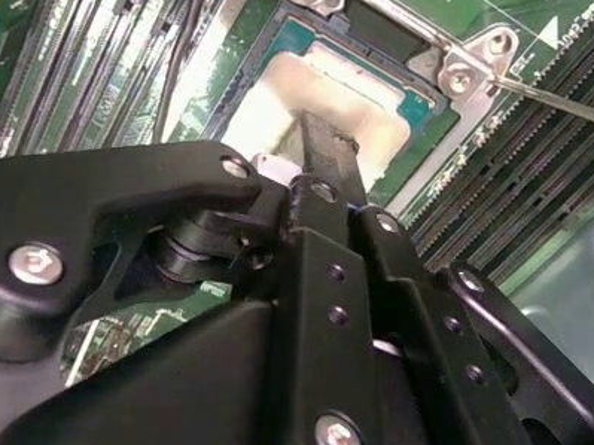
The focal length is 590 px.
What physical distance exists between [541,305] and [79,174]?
154mm

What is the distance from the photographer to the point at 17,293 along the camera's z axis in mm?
66

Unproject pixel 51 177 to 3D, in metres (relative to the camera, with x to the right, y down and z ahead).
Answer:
(-0.036, -0.007, 0.085)

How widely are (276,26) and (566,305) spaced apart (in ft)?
0.40

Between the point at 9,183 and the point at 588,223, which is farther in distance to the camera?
the point at 588,223

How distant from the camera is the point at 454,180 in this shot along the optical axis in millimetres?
174

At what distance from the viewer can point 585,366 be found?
0.17 m

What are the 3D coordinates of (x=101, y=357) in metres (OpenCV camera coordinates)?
(-0.070, 0.048, 0.212)

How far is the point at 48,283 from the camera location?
0.07m

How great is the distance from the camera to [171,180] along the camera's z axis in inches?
3.96

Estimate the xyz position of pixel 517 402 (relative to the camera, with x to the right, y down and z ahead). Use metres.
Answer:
(0.040, 0.033, 0.111)

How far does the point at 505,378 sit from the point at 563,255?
0.09m

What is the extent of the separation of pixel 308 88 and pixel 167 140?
4.5 cm

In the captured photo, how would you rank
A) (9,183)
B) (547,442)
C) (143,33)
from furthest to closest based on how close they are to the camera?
(143,33), (547,442), (9,183)

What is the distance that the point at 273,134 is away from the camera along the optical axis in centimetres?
15.7

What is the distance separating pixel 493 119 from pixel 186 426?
0.13m

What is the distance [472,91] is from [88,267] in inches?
4.48

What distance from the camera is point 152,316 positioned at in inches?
8.16

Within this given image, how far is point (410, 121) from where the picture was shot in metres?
0.16

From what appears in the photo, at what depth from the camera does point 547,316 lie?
0.19 m

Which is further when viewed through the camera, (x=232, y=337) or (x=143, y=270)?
(x=143, y=270)

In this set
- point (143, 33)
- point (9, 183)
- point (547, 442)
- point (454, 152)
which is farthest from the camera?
point (454, 152)

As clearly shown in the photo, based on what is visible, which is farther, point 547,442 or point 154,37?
point 154,37
